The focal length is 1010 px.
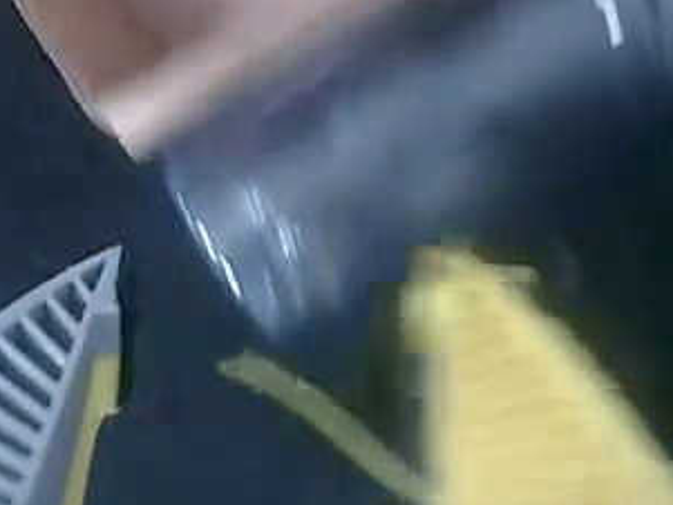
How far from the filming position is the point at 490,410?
10.7 cm

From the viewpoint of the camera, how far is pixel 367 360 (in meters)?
0.214

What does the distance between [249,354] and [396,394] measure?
0.102 ft

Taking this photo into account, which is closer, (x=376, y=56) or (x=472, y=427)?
(x=472, y=427)

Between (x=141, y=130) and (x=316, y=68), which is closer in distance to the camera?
(x=141, y=130)

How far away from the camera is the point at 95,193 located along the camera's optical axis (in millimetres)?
211

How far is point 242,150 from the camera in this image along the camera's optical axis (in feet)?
0.679

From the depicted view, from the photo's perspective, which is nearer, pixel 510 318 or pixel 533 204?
pixel 510 318

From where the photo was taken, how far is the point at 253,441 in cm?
21.9

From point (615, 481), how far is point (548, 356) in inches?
0.80

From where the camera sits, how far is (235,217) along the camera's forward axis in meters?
0.210

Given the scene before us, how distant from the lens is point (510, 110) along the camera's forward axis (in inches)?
7.98

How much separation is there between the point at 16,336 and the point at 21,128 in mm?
111

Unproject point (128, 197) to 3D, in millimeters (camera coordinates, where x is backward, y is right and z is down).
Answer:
(-210, -43, -11)

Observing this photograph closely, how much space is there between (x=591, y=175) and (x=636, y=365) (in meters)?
0.038

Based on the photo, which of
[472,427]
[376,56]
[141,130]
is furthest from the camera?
[376,56]

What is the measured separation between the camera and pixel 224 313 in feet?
0.701

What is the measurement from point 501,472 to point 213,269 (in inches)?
4.78

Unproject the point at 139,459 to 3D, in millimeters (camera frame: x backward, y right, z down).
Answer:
(-221, -42, 44)

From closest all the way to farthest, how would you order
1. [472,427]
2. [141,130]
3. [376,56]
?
[472,427]
[141,130]
[376,56]

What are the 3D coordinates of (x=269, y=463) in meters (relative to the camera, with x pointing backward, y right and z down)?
(-0.220, -0.014, 0.044)

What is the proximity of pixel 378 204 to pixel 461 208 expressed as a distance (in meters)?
0.016

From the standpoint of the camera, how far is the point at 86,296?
11.5 cm
